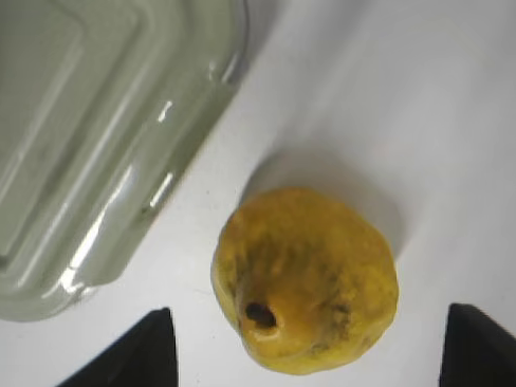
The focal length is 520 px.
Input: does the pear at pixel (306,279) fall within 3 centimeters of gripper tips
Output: nope
